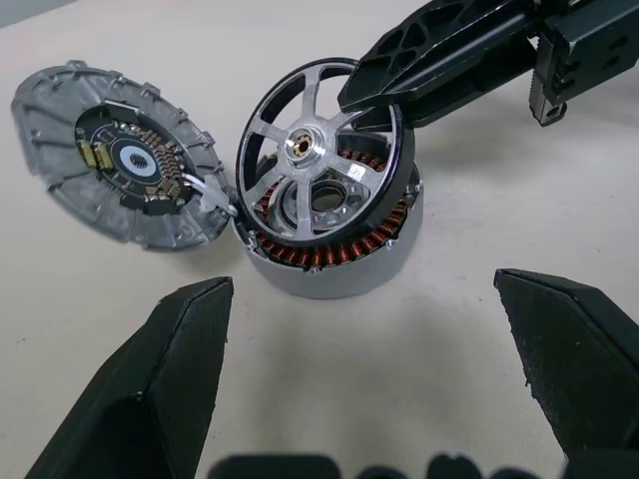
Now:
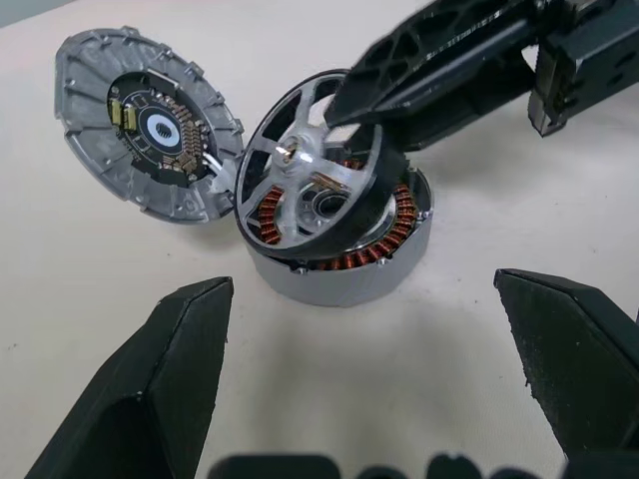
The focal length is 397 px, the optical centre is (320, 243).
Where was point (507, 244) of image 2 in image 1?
[504, 238]
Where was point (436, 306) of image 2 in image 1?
[433, 301]
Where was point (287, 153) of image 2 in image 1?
moved
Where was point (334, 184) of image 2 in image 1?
moved
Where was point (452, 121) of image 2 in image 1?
moved
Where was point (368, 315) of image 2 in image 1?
[368, 311]
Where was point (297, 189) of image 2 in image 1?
moved
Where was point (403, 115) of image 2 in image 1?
moved
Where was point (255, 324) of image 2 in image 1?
[260, 321]
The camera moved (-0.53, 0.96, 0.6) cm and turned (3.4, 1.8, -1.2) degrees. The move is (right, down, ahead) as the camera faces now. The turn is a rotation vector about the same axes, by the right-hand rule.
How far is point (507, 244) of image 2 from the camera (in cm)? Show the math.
Same point in image 1: (504, 238)
Lens distortion: small
Without the rotation = (504, 238) rotated by (-3.4, -1.8, 1.2) degrees = (489, 265)
Shift in y = 265 - 244 = 21 px
Pixels from centre = 265 - 243 = 22 px
Depth = (focal length * move down - pixels from centre * move ahead) / shift = (397 * 0.96 - 22 * 0.6) / 21 = (381.12 - 13.2) / 21 = 367.92 / 21 = 17.5 cm
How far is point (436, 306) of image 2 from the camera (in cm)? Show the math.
Same point in image 1: (433, 301)
Lens distortion: small
Without the rotation = (433, 301) rotated by (-3.4, -1.8, 1.2) degrees = (419, 327)
Shift in y = 327 - 306 = 21 px
Pixels from centre = 327 - 243 = 84 px
Depth = (focal length * move down - pixels from centre * move ahead) / shift = (397 * 0.96 - 84 * 0.6) / 21 = (381.12 - 50.4) / 21 = 330.72 / 21 = 15.7 cm
